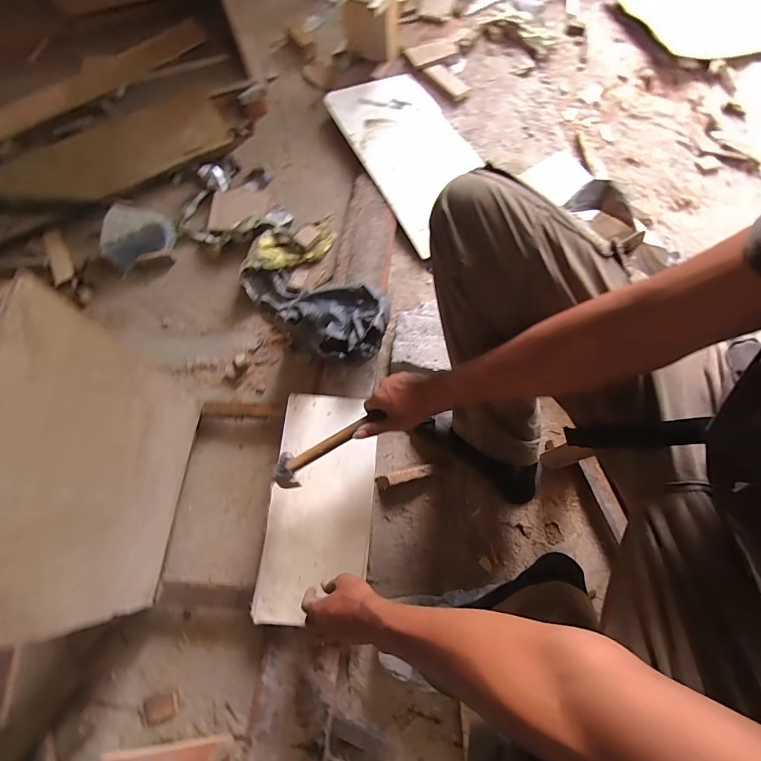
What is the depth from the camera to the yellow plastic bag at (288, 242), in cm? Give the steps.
Edges: (246, 255), (335, 239)
True size across the line of sight ≈ 20.5 cm
Size in pixels = √((335 − 246)² + (255 − 239)²) = 90 px
Focal length ≈ 380 px
Distance from the camera = focal length × true size ÷ size in pixels = 380 × 20.5 ÷ 90 = 86.6 cm
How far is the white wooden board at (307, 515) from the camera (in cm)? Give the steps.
Edges: (340, 396), (300, 626)
True size across the line of sight ≈ 39.3 cm
Size in pixels = √((340 − 300)² + (626 − 396)²) = 233 px
Distance from the camera = focal length × true size ÷ size in pixels = 380 × 39.3 ÷ 233 = 64.1 cm
